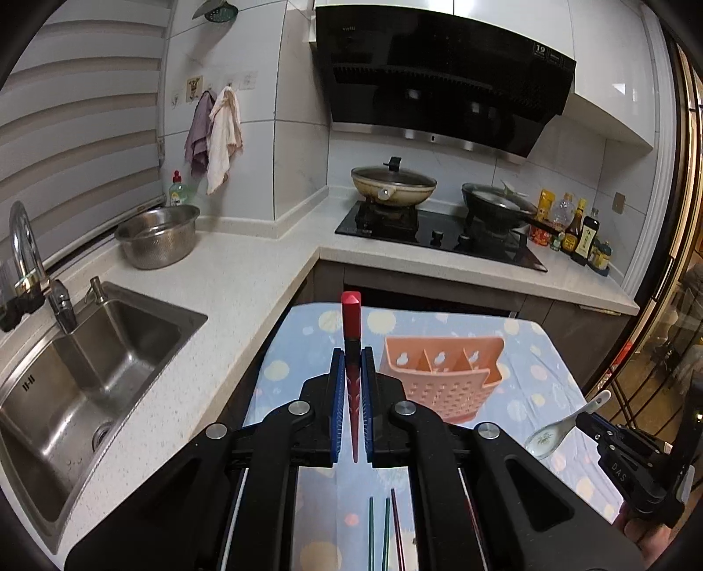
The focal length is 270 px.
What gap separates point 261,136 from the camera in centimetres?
64.2

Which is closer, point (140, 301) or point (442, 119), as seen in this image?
point (140, 301)

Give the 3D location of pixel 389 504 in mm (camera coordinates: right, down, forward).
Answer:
(50, 292, 269)

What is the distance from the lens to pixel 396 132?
1030 millimetres

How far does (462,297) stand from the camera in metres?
0.787

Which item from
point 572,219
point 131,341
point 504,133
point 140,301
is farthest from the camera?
point 572,219

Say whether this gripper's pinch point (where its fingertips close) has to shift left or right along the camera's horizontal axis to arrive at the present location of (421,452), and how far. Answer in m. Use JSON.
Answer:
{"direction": "right", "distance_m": 0.017}

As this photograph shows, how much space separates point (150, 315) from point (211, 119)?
0.541 m

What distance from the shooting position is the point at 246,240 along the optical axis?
0.774 m

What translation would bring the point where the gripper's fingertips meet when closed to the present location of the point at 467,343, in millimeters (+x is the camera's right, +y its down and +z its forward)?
(167, 51, 232)

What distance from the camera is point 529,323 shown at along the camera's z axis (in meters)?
0.610

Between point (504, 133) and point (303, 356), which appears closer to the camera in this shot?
point (303, 356)

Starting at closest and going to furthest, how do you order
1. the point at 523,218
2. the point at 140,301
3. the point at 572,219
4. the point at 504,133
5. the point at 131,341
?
1. the point at 140,301
2. the point at 131,341
3. the point at 523,218
4. the point at 504,133
5. the point at 572,219

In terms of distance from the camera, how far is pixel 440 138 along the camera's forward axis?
1.001 m

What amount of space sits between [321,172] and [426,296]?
736 mm

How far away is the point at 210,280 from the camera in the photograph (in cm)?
57.6

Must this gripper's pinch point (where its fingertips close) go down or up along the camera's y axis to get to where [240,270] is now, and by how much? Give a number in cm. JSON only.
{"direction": "up", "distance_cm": 7.1}

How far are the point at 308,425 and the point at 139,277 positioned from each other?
738 millimetres

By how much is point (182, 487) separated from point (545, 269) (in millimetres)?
1030

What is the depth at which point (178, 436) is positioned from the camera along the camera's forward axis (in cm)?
25.8

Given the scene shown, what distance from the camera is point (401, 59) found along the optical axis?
0.646 meters

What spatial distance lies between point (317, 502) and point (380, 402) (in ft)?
1.022

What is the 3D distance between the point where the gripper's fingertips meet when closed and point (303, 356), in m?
0.383

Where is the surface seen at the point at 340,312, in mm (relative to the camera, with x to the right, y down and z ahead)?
(-25, 59, 583)

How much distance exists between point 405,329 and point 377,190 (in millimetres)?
508

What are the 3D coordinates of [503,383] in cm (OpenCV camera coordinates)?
(30.4, 19.8, 45.8)

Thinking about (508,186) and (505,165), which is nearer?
(508,186)
